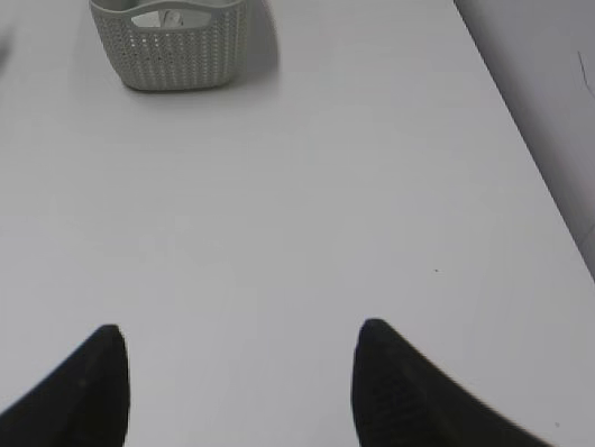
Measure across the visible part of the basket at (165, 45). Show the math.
Real size ≈ 12.7 cm
Endpoints: (103, 45), (245, 45)
Apparent size = 245 - 103 = 142 px
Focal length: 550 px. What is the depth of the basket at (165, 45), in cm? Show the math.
Distance from the camera = focal length × real size / apparent size = 550 × 12.7 / 142 = 49.2 cm
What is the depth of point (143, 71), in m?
0.51
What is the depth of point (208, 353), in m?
0.36
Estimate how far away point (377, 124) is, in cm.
50.0
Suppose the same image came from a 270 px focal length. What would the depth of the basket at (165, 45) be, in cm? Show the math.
Distance from the camera = focal length × real size / apparent size = 270 × 12.7 / 142 = 24.1 cm
